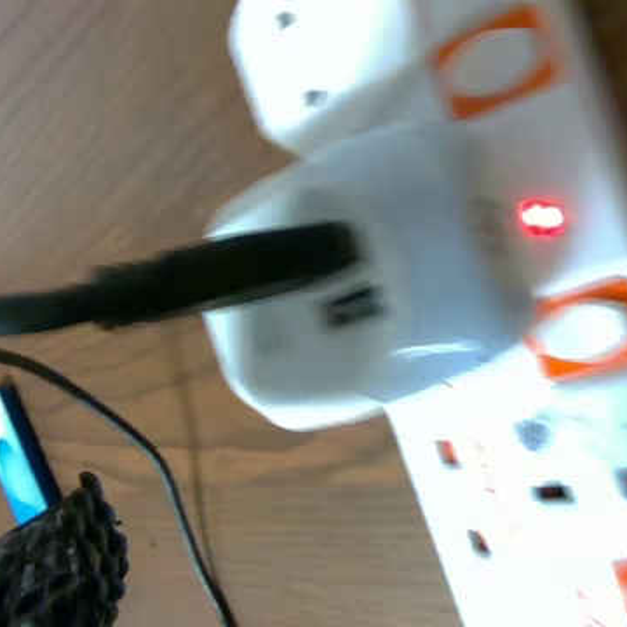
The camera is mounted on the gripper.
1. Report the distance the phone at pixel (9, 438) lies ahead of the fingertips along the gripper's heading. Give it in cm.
21.7
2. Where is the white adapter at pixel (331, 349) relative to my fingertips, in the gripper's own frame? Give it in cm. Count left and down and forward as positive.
[0.8, -2.4, 1.6]
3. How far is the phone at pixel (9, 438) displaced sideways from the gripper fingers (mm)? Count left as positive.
236
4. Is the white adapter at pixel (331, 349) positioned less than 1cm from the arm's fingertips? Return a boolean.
false
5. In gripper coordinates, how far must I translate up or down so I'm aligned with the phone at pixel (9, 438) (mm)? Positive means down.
150
